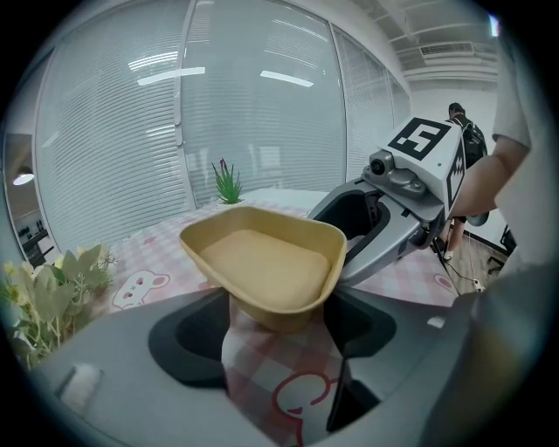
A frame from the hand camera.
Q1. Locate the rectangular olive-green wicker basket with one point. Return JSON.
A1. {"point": null}

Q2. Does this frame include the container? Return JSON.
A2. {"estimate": true}

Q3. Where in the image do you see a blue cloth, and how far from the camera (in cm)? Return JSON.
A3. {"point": null, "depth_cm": null}

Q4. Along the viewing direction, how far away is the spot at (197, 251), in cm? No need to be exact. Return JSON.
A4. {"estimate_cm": 12}

